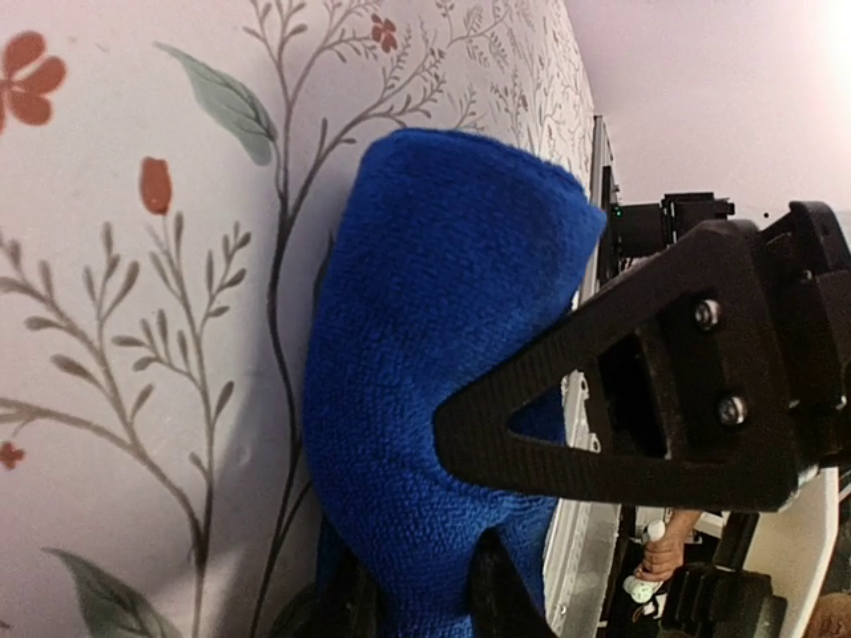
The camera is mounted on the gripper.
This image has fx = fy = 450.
Input: How does the arm need to move the fingertips, in the gripper frame, to reach the partly blue towel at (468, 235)?
1: right 0.8 centimetres, down 6.6 centimetres and forward 1.4 centimetres 2: right 0.8 centimetres, up 6.6 centimetres and forward 1.4 centimetres
Output: 2
